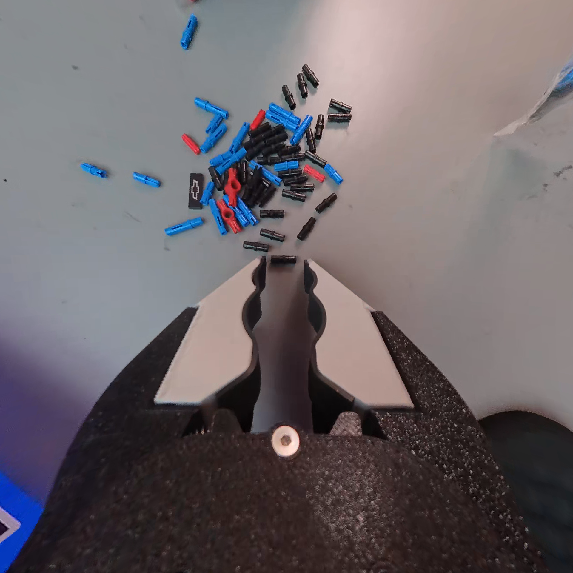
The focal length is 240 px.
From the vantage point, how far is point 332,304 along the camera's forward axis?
9.8 cm

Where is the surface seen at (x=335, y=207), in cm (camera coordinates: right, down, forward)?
(3.3, -5.4, 16.4)

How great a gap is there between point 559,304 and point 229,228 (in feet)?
0.74

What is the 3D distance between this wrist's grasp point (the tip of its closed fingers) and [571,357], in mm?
195

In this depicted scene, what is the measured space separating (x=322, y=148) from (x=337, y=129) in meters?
0.02

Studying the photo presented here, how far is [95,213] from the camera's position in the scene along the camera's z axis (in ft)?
0.51

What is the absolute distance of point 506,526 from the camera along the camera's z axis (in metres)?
0.04

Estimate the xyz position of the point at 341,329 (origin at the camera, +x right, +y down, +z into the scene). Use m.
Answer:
(0.020, 0.015, 0.086)

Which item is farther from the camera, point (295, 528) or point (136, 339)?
point (136, 339)

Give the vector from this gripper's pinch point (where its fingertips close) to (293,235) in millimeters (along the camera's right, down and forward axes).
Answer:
(5, -20, 7)

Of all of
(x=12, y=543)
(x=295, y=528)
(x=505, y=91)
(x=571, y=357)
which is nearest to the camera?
(x=295, y=528)

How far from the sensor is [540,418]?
141 mm

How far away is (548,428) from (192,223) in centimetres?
24.1

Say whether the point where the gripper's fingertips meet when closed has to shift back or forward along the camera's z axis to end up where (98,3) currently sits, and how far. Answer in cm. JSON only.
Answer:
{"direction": "forward", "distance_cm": 2.2}

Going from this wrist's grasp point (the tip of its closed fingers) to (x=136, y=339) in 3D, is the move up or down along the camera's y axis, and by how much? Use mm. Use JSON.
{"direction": "down", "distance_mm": 47}

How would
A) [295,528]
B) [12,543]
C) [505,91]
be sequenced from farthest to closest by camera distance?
[505,91] → [12,543] → [295,528]

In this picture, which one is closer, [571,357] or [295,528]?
[295,528]

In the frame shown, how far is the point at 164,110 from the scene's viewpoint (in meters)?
0.17

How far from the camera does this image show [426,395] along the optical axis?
2.56 inches

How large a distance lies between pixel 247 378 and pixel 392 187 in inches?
6.33

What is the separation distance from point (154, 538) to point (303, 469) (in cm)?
2.7

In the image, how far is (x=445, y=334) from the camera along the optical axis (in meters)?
0.15

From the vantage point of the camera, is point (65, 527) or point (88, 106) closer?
point (65, 527)

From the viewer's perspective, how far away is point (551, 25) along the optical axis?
7.40 inches

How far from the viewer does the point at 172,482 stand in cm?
4.5

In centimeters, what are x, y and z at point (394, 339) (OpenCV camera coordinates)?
(3.7, 1.8, 8.3)
